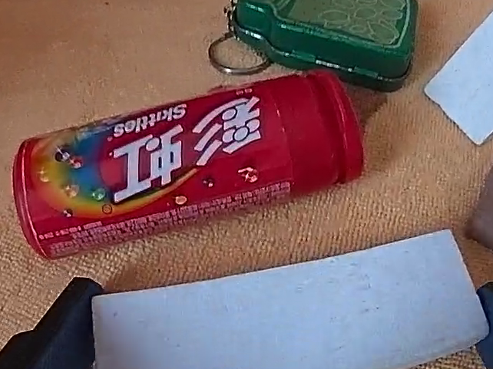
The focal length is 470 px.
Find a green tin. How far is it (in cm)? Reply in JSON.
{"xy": [309, 16], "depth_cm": 15.4}
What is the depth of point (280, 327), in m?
0.098
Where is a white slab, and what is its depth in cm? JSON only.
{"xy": [275, 334], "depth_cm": 9.7}
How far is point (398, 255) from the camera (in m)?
0.109
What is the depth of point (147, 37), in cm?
17.7
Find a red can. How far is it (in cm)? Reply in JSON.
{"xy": [172, 165], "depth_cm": 11.0}
